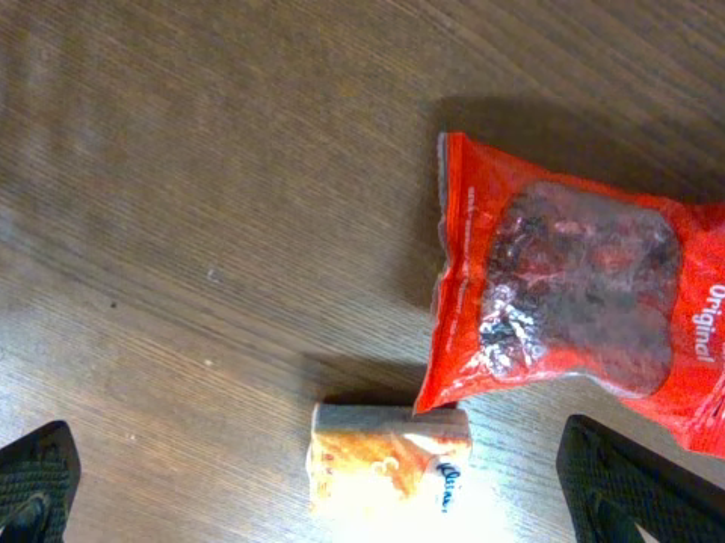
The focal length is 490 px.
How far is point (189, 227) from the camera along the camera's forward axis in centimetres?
21.0

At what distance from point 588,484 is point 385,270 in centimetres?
14.3

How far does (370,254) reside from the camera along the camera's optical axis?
220 millimetres

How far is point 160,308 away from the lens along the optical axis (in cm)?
22.3

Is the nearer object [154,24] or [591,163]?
[154,24]

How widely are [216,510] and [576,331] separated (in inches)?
8.30

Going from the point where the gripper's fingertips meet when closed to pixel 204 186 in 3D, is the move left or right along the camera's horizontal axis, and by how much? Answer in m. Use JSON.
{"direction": "left", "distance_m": 0.058}

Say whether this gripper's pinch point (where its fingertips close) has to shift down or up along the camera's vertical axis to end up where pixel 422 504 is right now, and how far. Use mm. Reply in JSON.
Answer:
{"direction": "down", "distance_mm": 73}

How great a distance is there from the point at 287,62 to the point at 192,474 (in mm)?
213

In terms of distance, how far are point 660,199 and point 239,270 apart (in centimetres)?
17.5

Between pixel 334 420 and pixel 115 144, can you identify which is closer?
pixel 115 144

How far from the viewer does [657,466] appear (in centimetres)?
7.9

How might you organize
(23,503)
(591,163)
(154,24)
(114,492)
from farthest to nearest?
(114,492) → (591,163) → (154,24) → (23,503)

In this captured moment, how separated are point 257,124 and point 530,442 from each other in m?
0.207

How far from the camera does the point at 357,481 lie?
22.4 cm

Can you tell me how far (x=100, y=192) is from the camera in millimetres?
202

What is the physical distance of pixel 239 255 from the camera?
216mm

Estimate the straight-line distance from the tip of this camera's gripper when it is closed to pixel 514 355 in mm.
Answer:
118

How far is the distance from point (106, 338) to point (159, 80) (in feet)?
0.403

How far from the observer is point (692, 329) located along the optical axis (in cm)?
19.1

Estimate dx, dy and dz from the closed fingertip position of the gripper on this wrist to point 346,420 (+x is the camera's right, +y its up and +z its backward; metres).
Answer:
(0.001, -0.036, -0.135)

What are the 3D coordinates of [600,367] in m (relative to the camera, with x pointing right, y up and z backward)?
(0.089, -0.036, -0.192)

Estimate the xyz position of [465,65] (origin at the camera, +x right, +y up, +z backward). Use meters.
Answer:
(0.040, 0.080, -0.195)

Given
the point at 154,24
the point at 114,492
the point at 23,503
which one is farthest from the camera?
the point at 114,492

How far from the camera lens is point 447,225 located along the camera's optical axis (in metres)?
0.188

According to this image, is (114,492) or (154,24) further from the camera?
(114,492)

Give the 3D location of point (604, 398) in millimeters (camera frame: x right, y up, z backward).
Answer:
(120, -64, -254)
